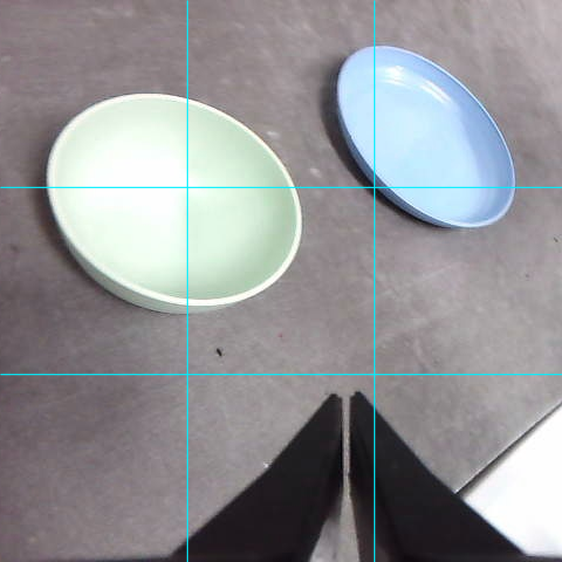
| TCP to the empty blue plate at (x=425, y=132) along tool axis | 43.6 centimeters |
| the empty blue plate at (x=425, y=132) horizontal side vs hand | Right |
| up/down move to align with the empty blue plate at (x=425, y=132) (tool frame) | 2.5 centimeters up |
